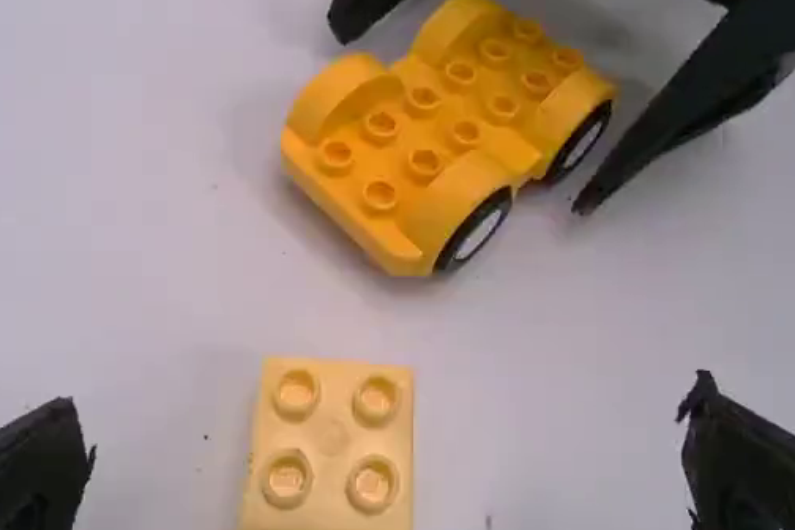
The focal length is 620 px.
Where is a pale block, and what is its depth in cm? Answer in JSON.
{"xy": [328, 469], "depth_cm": 11.6}
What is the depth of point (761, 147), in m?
0.211
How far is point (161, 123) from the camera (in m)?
0.185
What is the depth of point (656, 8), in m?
0.250
